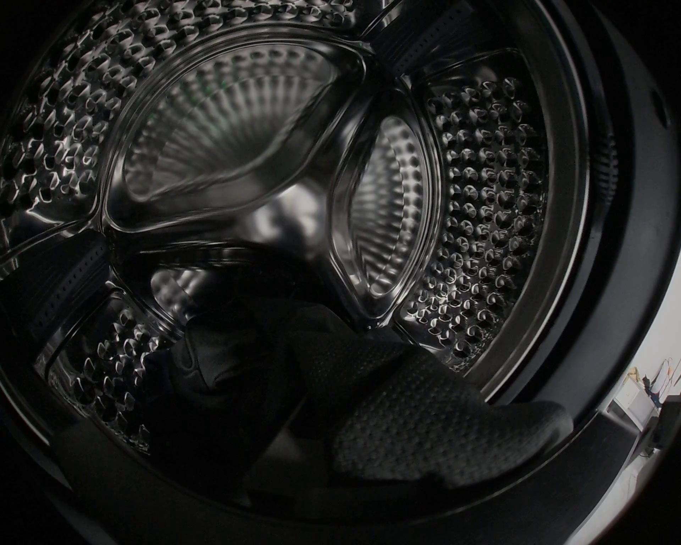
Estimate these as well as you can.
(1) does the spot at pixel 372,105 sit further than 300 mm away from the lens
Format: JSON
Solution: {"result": false}
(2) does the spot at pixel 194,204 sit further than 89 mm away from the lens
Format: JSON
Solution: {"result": true}
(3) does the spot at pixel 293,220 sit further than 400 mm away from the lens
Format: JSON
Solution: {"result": false}
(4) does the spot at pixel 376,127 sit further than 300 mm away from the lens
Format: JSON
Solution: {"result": false}
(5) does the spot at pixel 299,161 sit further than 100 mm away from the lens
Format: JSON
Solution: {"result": true}
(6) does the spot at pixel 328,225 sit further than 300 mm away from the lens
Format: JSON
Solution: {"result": false}
